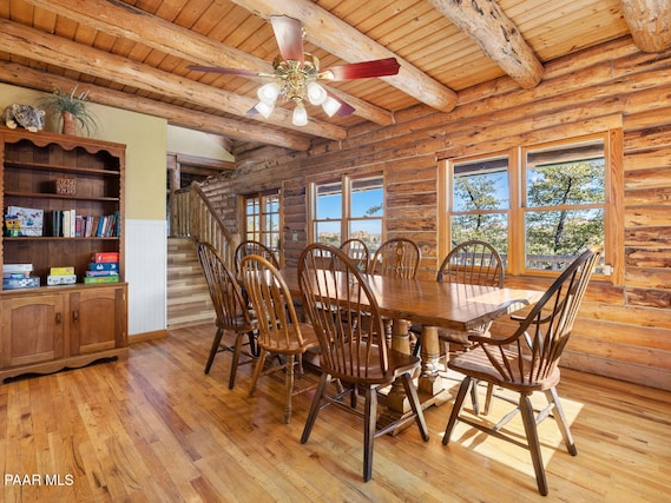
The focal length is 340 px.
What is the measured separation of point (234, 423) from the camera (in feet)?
7.11

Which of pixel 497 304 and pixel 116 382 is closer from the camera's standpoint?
pixel 497 304

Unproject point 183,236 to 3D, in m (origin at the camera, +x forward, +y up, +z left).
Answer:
(6.86, 0.31, 3.06)

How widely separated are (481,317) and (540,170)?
2414 millimetres

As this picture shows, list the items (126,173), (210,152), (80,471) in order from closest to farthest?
(80,471) < (126,173) < (210,152)

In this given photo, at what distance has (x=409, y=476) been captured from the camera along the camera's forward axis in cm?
168

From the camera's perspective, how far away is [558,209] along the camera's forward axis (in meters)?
3.18

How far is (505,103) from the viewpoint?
3381 millimetres

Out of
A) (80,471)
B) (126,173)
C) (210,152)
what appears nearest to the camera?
(80,471)

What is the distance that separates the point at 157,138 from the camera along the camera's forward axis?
414 cm

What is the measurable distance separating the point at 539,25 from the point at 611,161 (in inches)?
49.2

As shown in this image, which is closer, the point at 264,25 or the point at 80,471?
the point at 80,471

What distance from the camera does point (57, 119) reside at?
3.48m

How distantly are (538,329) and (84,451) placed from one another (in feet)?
8.25

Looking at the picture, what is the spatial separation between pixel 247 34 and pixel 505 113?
2.52m

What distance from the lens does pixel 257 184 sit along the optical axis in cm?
651

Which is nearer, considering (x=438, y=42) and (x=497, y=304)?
(x=497, y=304)

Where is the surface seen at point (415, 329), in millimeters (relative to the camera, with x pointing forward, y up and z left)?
(2634, -598, -615)

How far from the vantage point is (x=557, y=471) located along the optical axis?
172 centimetres

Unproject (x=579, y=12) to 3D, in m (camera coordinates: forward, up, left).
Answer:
(2.43, 1.69, -1.72)

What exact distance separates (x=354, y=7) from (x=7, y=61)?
3232 millimetres

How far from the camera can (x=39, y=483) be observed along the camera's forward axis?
1638 mm

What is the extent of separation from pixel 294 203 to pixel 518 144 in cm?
349
